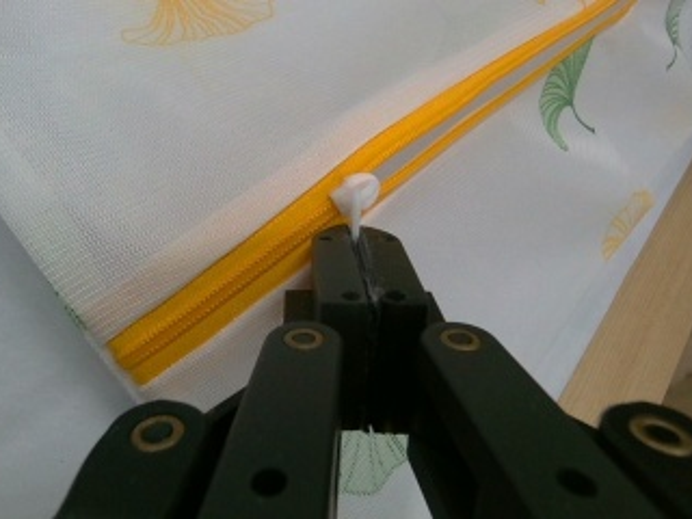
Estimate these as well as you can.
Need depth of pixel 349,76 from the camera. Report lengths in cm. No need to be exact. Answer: 16
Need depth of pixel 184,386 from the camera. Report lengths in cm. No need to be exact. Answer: 10
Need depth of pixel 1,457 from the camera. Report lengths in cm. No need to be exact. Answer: 10
